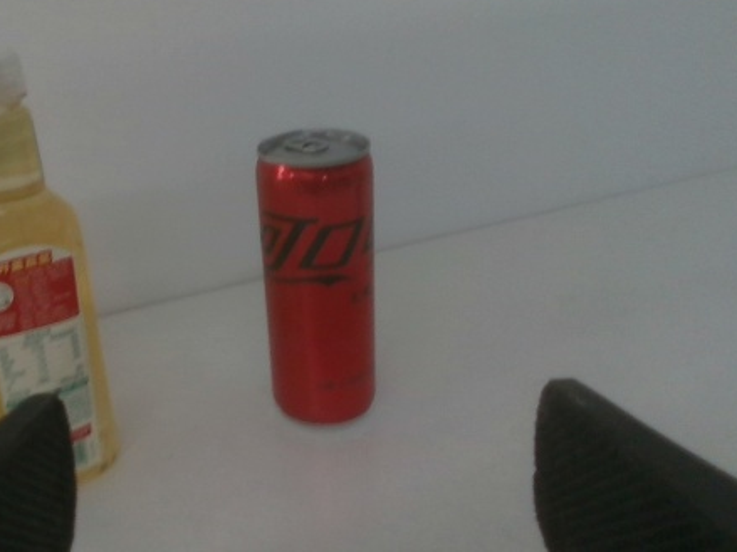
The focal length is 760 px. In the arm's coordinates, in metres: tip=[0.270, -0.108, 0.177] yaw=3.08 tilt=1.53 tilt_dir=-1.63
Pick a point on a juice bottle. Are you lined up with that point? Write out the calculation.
Juice bottle: pixel (14, 267)
Spot straight below the gripper: below the picture
Offset right in the picture ≈ -0.114 m
Offset up in the picture ≈ 0.191 m
Picture right, in the arm's axes = (cos(yaw), sin(yaw)) = (cos(3.08), sin(3.08)) = (-0.998, 0.062)
Picture up, in the arm's axes = (-sin(yaw), cos(yaw)) = (-0.062, -0.998)
Move = offset right · picture right + offset up · picture up = -0.114 · (-0.998, 0.062) + 0.191 · (-0.062, -0.998) = (0.102, -0.198) m
New position = tip + move = (0.270, -0.108) + (0.102, -0.198) = (0.372, -0.306) m
Length of the move = √(0.102² + (-0.198)²) = 0.223 m
Lined up (within 0.02 m)? 0.223 ≥ 0.02, so no
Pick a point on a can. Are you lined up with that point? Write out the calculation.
Can: pixel (316, 276)
Spot straight below the gripper: below the picture
Offset right in the picture ≈ 0.014 m
Offset up in the picture ≈ 0.227 m
Picture right, in the arm's axes = (cos(yaw), sin(yaw)) = (cos(3.08), sin(3.08)) = (-0.998, 0.062)
Picture up, in the arm's axes = (-sin(yaw), cos(yaw)) = (-0.062, -0.998)
Move = offset right · picture right + offset up · picture up = 0.014 · (-0.998, 0.062) + 0.227 · (-0.062, -0.998) = (-0.028, -0.226) m
New position = tip + move = (0.270, -0.108) + (-0.028, -0.226) = (0.242, -0.334) m
Length of the move = √((-0.028)² + (-0.226)²) = 0.228 m
Lined up (within 0.02 m)? 0.228 ≥ 0.02, so no
